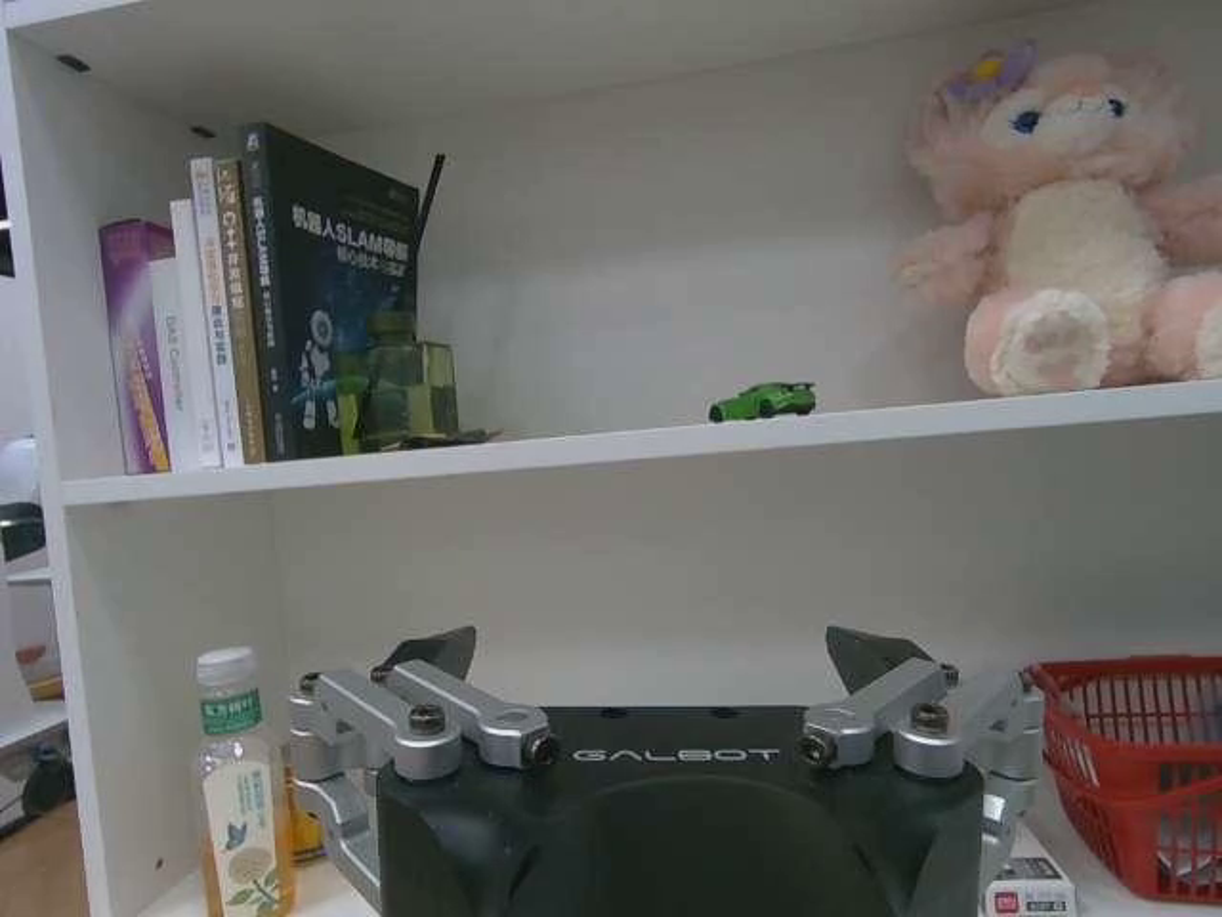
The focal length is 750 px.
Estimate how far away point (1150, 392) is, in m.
0.41
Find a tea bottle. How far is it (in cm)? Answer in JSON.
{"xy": [239, 784], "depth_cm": 55.0}
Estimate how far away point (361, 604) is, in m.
0.77
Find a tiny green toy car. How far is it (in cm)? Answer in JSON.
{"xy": [762, 402], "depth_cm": 50.1}
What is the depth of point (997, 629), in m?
0.66
